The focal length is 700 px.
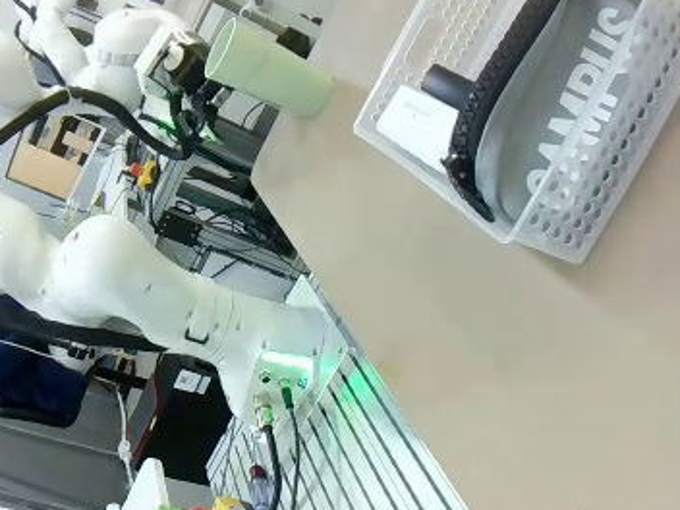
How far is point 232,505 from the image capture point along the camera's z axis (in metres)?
0.987

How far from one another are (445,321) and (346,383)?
37.3 centimetres

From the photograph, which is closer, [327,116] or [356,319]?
[356,319]

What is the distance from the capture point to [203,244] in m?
2.570

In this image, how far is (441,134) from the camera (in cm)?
53.1

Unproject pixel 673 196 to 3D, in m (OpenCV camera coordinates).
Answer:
(0.211, -0.040, 0.410)

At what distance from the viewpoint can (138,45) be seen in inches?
42.07

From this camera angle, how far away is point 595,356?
0.421 metres

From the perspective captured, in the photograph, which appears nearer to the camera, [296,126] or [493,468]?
[493,468]

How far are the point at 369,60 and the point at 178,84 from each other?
0.316 m

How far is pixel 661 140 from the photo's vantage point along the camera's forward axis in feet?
1.421

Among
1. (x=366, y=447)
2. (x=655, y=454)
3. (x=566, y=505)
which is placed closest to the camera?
(x=655, y=454)

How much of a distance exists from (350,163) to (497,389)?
0.410 m

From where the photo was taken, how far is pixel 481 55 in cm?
65.6

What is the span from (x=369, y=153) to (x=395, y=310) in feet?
0.738

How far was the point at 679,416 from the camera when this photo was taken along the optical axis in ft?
1.159

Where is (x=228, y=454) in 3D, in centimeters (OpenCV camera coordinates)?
(-18.9, 33.6, 114.2)
